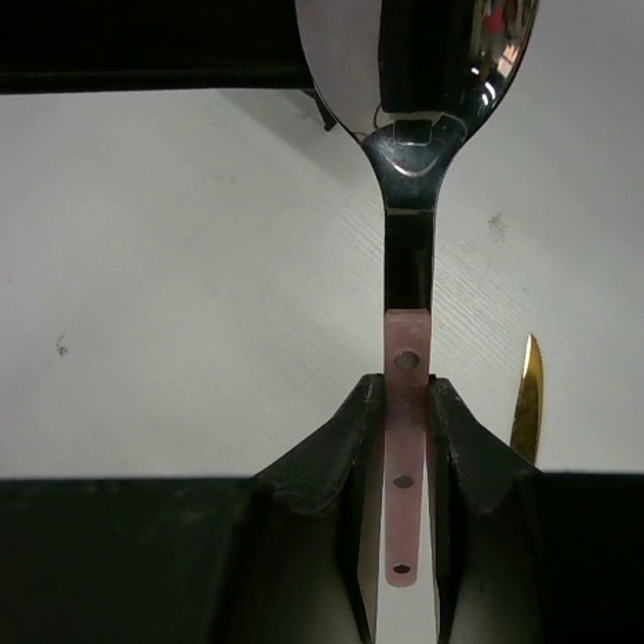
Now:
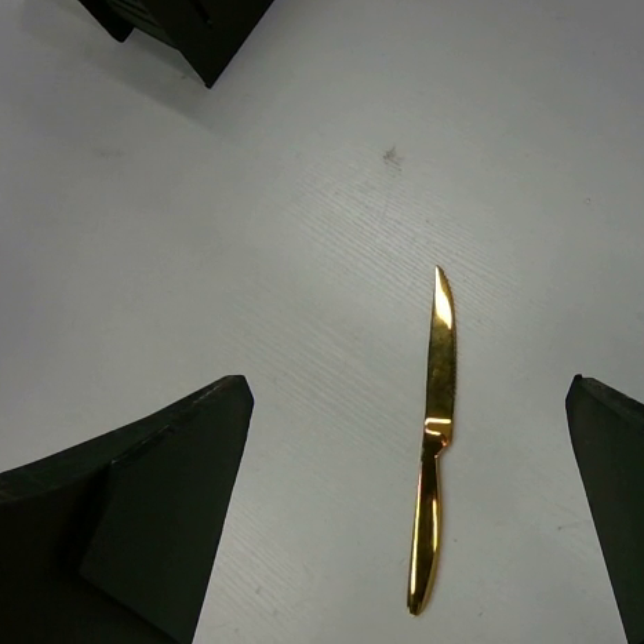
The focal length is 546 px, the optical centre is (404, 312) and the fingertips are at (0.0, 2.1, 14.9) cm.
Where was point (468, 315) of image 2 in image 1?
[554, 385]
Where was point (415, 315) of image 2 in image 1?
[504, 378]
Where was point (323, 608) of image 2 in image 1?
out of view
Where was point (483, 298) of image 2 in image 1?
[570, 371]
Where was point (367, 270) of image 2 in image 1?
[462, 328]
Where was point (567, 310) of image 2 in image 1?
out of view
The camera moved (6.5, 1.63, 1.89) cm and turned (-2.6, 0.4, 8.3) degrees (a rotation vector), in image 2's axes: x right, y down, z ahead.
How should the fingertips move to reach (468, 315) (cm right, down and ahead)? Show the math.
Same point in image 1: (554, 385)
Lens distortion: small
Without the rotation = (554, 385) rotated by (2.6, -0.4, -8.3) degrees = (556, 338)
Parallax in x = 556 - 468 = 88 px
Pixels from centre = 556 - 404 = 152 px
Depth = (focal length * move right - pixels from centre * move ahead) / parallax = (546 * 6.5 - 152 * 1.89) / 88 = (3549 - 287.28) / 88 = 3261.72 / 88 = 37.1 cm
Right of the camera = (x - centre x) * depth / focal length = (468 - 404) * 37.1 / 546 = 4.3 cm
Down from the camera = (y - centre y) * depth / focal length = (315 - 312) * 37.1 / 546 = 0.2 cm
Offset = (right, down, depth) - fingertips = (4.3, 0.2, 37.1) - (0.0, 2.1, 14.9) = (4.3, -1.9, 22.2) cm
Would closing now pinch that exact spot? no
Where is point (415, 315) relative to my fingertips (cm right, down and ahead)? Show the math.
Same point in image 1: (504, 378)
Lens distortion: small
Without the rotation = (504, 378) rotated by (2.6, -0.4, -8.3) degrees = (506, 338)
Parallax in x = 506 - 415 = 91 px
Pixels from centre = 506 - 404 = 102 px
Depth = (focal length * move right - pixels from centre * move ahead) / parallax = (546 * 6.5 - 102 * 1.89) / 91 = (3549 - 192.78) / 91 = 3356.22 / 91 = 36.9 cm
Right of the camera = (x - centre x) * depth / focal length = (415 - 404) * 36.9 / 546 = 0.7 cm
Down from the camera = (y - centre y) * depth / focal length = (315 - 312) * 36.9 / 546 = 0.2 cm
Offset = (right, down, depth) - fingertips = (0.7, 0.2, 36.9) - (0.0, 2.1, 14.9) = (0.7, -1.9, 22.0) cm
Would closing now pinch that exact spot? no
